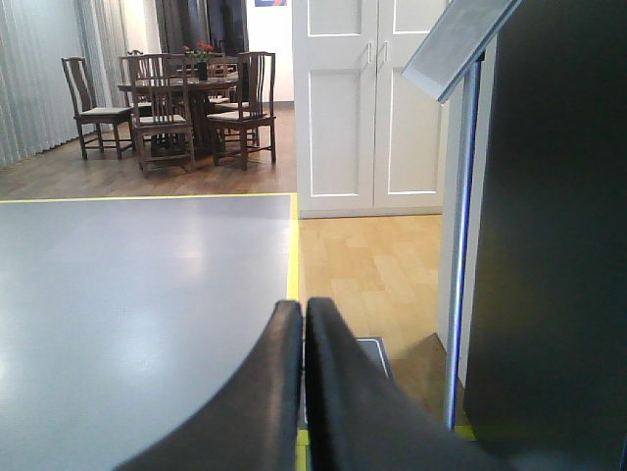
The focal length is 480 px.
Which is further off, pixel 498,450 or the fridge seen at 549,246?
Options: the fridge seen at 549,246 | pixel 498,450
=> pixel 498,450
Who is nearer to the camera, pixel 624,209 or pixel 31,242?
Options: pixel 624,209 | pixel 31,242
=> pixel 624,209
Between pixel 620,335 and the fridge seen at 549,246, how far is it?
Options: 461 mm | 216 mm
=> 216 mm
